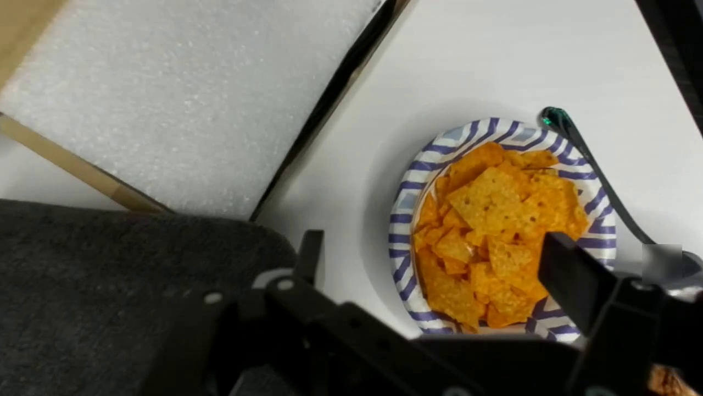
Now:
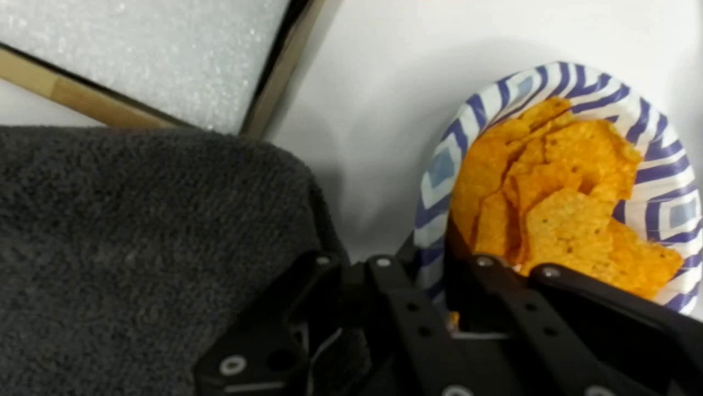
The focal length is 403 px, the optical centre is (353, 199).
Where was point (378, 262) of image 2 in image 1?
on the gripper
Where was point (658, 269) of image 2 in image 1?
hidden
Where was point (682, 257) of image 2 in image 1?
hidden
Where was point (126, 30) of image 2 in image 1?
[174, 164]
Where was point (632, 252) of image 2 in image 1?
hidden
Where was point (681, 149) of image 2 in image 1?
hidden
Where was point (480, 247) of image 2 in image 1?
hidden
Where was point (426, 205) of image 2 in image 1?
moved
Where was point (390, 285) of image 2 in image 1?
on the gripper
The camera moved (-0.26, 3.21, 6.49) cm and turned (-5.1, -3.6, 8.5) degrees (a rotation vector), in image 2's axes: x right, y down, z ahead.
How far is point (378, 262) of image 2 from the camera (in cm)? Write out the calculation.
Match in image 1: it moves with the camera, so can't triangulate
Depth by eye ≈ 12.5 cm
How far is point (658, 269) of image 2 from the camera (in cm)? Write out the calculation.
Match in image 1: hidden, so can't triangulate
Depth by eye ≈ 17.0 cm
